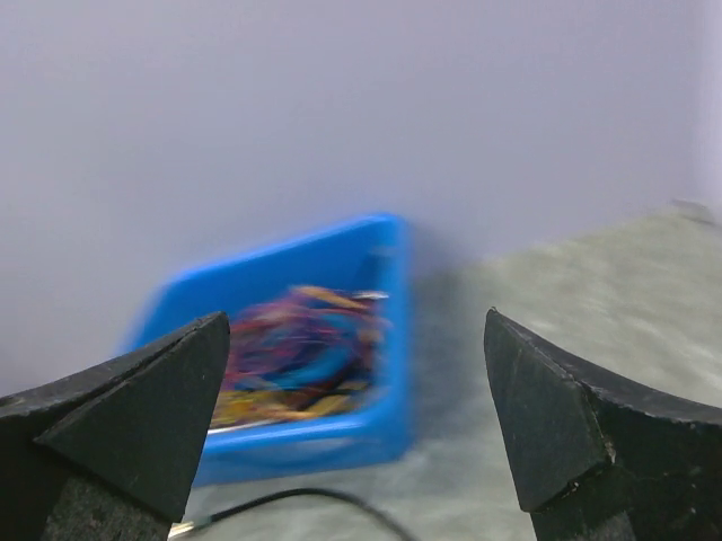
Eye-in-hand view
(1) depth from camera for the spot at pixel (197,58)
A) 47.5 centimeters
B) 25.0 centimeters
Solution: A
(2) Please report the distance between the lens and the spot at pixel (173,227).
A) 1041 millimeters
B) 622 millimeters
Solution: B
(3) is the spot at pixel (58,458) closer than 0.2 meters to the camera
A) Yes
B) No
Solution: A
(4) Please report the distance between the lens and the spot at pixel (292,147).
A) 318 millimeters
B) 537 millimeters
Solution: B
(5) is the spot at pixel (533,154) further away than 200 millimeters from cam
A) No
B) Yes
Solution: B
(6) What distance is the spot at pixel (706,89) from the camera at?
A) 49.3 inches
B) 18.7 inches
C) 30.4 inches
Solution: B
